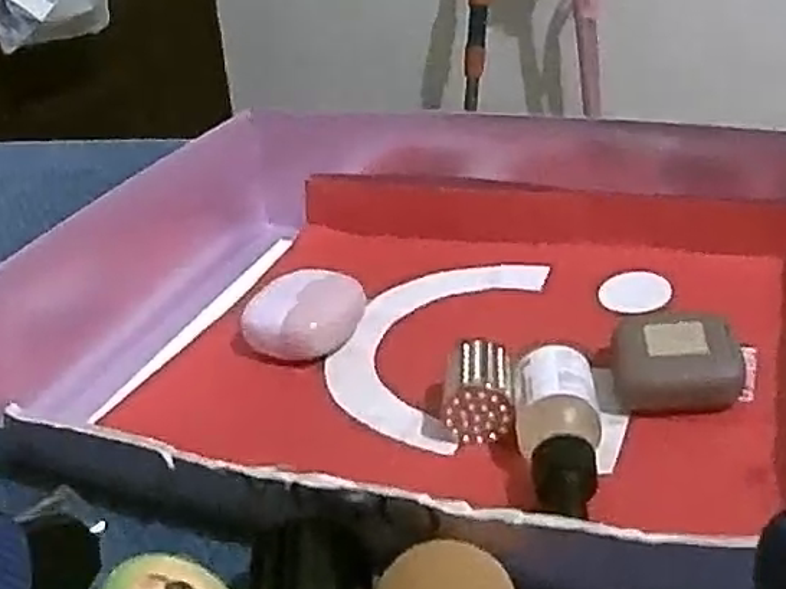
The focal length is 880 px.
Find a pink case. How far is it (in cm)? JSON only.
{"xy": [301, 316], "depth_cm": 35.5}
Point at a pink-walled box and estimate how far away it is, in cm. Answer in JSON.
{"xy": [100, 313], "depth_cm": 37.1}
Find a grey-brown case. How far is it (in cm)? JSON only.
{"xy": [678, 363], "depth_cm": 30.0}
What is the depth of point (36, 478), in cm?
30.5
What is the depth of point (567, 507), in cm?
24.6
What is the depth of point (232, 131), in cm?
44.9
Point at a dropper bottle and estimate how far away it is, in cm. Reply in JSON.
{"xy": [560, 406], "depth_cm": 27.6}
